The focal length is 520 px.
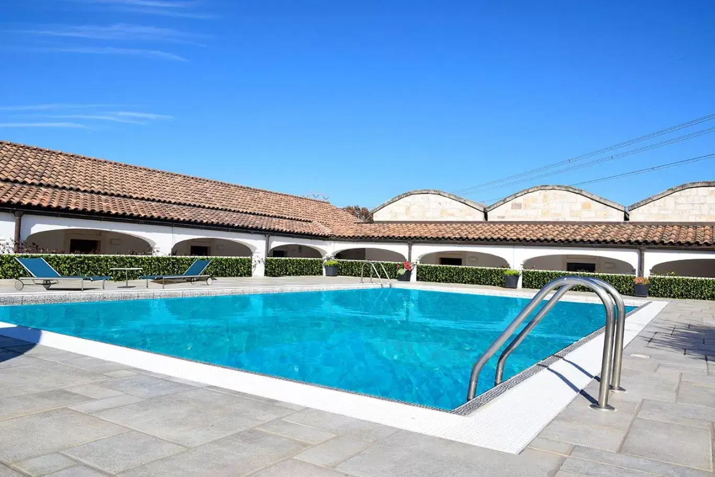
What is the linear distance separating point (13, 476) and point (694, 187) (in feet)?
104

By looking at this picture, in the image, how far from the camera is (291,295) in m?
17.4

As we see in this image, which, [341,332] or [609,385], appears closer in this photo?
[609,385]

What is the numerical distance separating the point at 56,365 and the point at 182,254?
2108 cm

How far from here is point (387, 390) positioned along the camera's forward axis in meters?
6.79

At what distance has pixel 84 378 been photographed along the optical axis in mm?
4852

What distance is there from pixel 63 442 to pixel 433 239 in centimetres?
2362

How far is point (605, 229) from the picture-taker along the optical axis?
2367 cm

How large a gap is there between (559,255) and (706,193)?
874cm

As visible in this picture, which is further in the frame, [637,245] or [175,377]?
[637,245]

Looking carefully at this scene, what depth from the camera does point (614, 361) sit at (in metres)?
5.09

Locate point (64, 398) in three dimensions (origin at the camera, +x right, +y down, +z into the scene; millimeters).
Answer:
(-2371, 1290, 4188)

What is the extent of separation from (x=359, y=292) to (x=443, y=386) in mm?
12486

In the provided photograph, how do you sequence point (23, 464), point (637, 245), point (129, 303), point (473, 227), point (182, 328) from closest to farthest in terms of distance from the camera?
point (23, 464)
point (182, 328)
point (129, 303)
point (637, 245)
point (473, 227)

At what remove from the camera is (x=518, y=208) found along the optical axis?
103 ft

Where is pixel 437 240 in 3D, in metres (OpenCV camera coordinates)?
(4.02, 0.08, 26.09)

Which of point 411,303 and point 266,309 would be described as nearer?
point 266,309

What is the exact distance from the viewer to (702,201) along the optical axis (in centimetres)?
2708

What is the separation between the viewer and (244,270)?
23.0 metres

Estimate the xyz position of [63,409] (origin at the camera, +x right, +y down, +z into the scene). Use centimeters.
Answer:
(-222, 128, 390)

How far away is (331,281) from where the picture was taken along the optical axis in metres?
23.0

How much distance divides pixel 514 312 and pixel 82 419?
13.6m

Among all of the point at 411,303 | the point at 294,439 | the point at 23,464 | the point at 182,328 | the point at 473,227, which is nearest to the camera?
the point at 23,464
